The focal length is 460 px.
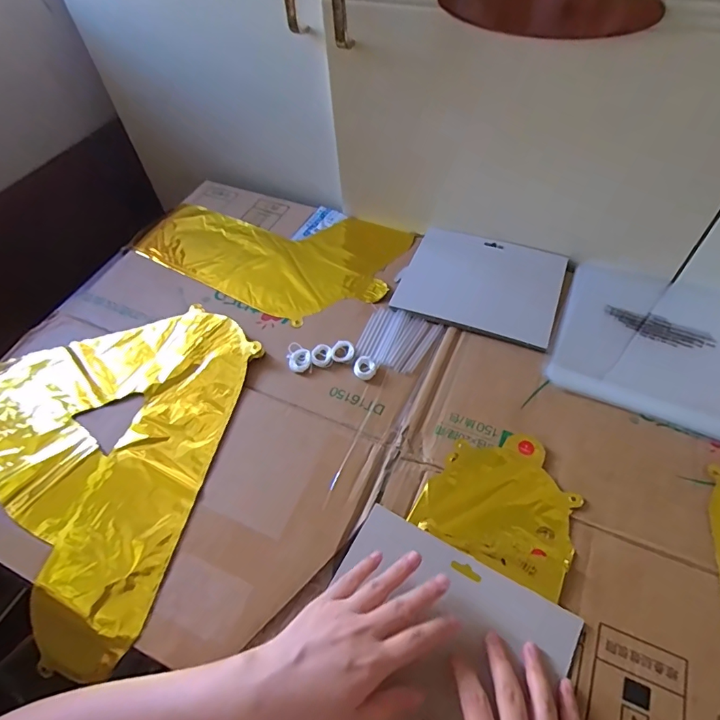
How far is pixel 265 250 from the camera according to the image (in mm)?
663

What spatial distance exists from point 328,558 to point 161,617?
0.150m

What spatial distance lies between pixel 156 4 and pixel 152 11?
0.051 feet

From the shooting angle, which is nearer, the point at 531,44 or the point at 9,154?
the point at 531,44

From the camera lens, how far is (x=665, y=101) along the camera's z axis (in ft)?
1.888

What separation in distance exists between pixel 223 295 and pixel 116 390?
0.176 m

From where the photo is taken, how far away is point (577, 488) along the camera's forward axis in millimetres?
431

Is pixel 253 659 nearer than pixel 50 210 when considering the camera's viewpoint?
Yes

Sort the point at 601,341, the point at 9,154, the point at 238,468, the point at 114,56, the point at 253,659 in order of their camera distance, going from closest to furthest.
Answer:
the point at 253,659, the point at 238,468, the point at 601,341, the point at 114,56, the point at 9,154

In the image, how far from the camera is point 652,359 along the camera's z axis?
1.695 feet

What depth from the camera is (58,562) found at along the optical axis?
1.383 feet

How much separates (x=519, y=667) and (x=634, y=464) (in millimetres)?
219

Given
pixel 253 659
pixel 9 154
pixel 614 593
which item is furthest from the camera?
pixel 9 154

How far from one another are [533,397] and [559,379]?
0.039 m

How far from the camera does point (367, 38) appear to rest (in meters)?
0.521

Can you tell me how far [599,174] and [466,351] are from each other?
332 millimetres

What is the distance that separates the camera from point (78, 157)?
35.84 inches

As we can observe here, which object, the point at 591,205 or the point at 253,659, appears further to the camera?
the point at 591,205

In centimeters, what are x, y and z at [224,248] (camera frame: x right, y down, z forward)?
(-19.6, -16.2, 67.5)

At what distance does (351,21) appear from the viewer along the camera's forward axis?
0.502m

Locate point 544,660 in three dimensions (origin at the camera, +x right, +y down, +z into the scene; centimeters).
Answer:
(14.4, 23.4, 35.3)

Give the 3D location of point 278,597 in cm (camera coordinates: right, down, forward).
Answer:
(-7.0, 20.4, 39.4)

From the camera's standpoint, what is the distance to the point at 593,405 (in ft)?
1.586
